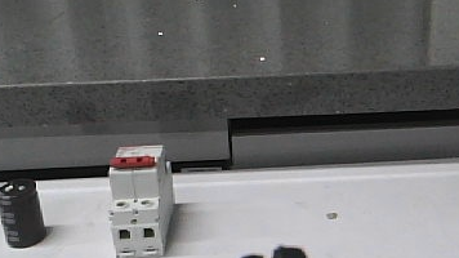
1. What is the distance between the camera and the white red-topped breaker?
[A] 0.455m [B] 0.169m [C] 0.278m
A
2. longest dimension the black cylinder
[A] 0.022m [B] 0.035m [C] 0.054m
C
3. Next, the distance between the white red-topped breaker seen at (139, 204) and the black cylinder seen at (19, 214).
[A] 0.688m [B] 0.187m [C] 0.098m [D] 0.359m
C
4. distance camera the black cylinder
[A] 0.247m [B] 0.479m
B
